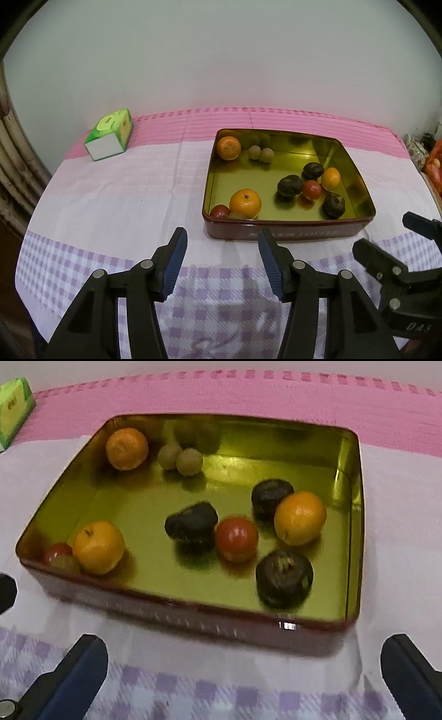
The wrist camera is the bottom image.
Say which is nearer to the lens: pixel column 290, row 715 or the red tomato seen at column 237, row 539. Pixel column 290, row 715
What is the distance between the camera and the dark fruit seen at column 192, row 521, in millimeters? ~233 mm
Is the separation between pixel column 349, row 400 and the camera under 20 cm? No
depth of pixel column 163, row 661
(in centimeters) ~20.4 cm
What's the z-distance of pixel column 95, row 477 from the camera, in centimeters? ~30.3 cm
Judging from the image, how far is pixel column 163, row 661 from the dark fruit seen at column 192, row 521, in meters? ~0.098 m
